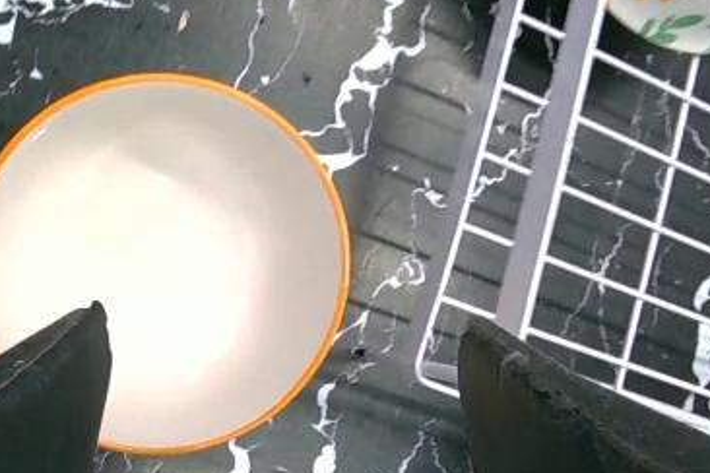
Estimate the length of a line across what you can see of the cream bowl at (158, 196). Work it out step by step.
True size: about 11.0 cm
Edges: (14, 139), (309, 376)
Size in pixels = sqrt((309 - 14)^2 + (376 - 139)^2) = 378 px
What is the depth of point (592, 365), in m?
0.320
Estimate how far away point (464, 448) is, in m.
0.301
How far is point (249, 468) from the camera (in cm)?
27.7
